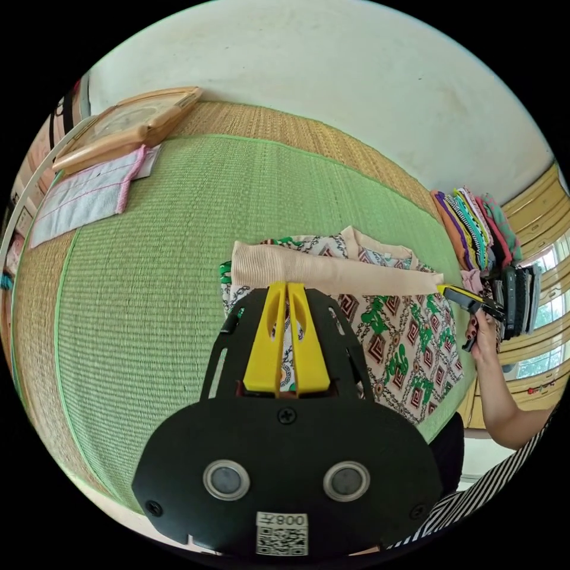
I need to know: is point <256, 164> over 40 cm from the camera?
No.

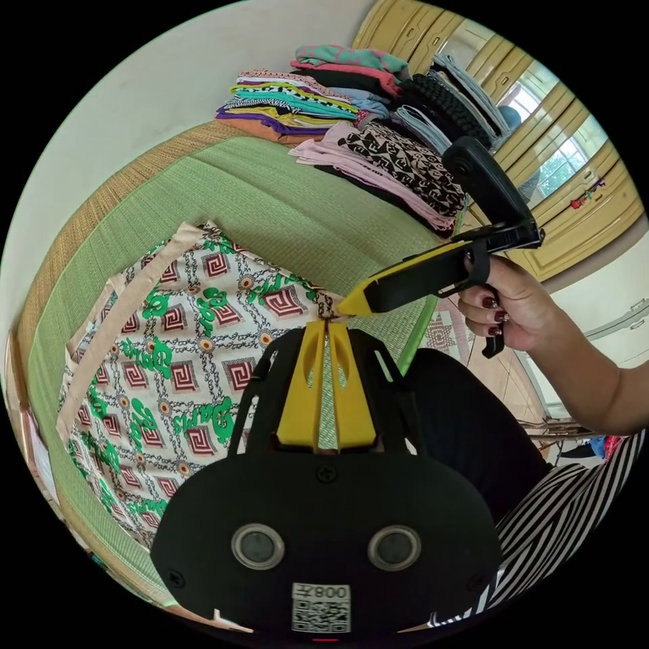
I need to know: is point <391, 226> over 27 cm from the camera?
Yes.

